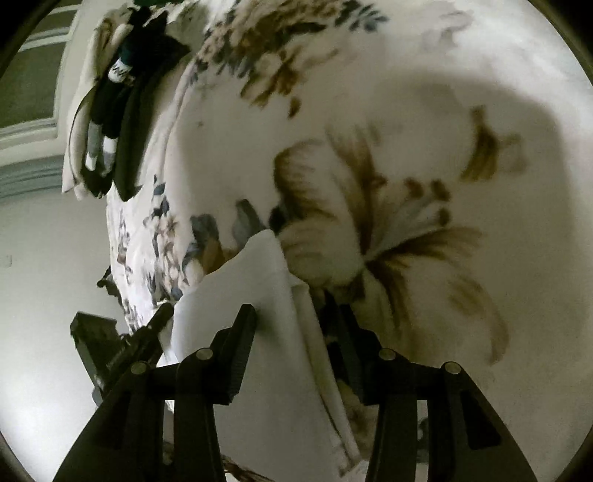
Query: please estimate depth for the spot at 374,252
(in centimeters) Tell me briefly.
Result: From where the picture was taken, the spot at 374,252 is about 10.1 cm away.
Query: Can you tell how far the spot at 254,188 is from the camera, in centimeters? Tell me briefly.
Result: The spot at 254,188 appears at a camera distance of 14.3 cm.
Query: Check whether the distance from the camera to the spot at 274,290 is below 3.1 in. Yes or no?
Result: No
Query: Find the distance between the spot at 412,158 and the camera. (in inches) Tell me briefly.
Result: The camera is separated from the spot at 412,158 by 3.3 in.
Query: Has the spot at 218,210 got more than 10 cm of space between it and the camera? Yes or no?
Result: Yes
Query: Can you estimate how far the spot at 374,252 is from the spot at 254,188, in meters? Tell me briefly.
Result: The spot at 254,188 and the spot at 374,252 are 0.086 m apart.
